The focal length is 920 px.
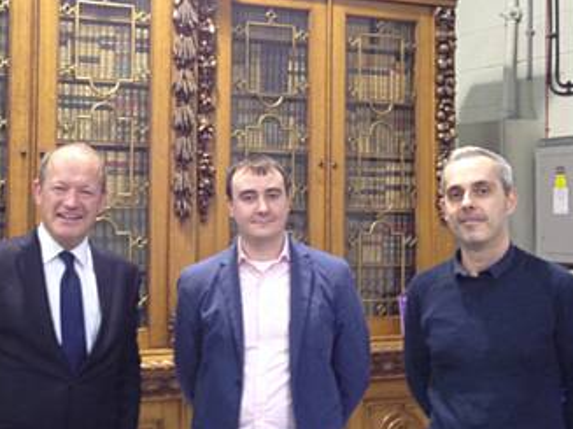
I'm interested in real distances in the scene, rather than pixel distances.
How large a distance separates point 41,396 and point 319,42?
85.6 inches

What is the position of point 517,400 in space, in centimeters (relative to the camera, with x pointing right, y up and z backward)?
(49, -40, -206)

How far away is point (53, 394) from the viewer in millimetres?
2019

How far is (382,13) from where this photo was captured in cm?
388

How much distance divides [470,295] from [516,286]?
0.32 ft

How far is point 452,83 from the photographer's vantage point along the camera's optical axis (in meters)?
4.00

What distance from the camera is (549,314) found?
208 centimetres

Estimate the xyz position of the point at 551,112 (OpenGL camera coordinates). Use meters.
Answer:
(1.20, 0.47, -4.35)

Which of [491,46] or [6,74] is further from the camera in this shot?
[491,46]

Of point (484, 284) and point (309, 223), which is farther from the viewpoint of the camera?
point (309, 223)

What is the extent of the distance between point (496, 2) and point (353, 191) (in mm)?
1458

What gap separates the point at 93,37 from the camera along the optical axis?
3.27 metres

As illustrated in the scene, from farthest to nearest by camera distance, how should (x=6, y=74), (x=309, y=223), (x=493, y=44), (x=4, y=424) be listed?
(x=493, y=44) → (x=309, y=223) → (x=6, y=74) → (x=4, y=424)

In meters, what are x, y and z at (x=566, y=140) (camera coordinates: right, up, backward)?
(1.20, 0.32, -4.11)

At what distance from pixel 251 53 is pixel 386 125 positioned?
2.22ft

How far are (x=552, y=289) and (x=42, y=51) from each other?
1941mm

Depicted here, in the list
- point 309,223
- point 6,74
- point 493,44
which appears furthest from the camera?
point 493,44

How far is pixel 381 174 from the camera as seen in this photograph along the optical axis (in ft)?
12.8

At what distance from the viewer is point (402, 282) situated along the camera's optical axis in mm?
3958

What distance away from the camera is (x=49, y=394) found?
2.02 m

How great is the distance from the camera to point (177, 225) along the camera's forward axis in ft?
11.2

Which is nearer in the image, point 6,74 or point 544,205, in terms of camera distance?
point 6,74

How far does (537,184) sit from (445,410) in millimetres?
2245
